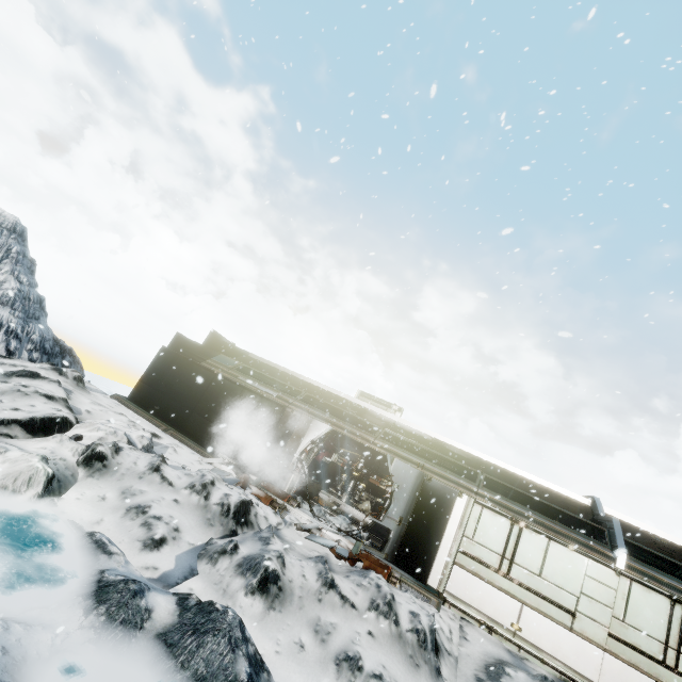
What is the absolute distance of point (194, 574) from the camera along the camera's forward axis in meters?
6.32

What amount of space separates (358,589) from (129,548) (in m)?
4.54

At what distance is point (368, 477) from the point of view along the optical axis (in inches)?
698

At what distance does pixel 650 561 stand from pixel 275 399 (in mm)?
15278

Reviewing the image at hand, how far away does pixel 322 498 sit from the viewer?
17.3m

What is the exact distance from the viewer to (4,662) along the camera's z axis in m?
3.43

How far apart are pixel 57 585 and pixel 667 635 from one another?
1260cm

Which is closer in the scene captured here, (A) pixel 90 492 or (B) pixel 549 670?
(A) pixel 90 492

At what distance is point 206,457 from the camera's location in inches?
479

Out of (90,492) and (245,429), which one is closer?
(90,492)

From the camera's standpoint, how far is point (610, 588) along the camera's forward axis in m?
8.55

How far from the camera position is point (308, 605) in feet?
21.1

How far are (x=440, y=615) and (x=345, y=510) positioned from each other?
29.0 ft

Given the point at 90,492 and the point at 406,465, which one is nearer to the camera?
the point at 90,492

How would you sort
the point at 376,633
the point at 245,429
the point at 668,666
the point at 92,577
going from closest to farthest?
the point at 92,577 < the point at 376,633 < the point at 668,666 < the point at 245,429

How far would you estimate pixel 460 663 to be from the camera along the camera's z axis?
283 inches

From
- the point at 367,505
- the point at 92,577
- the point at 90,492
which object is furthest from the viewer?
the point at 367,505

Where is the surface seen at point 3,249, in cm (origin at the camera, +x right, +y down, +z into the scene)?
(-1339, -362, 1354)

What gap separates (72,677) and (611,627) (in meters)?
11.0

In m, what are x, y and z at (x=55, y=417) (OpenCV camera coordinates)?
(-7.19, 1.92, 8.60)

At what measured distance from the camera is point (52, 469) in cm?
702

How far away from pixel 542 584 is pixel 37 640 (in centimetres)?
1052

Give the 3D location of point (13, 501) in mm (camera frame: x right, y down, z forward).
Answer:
(-5912, 2894, 6152)
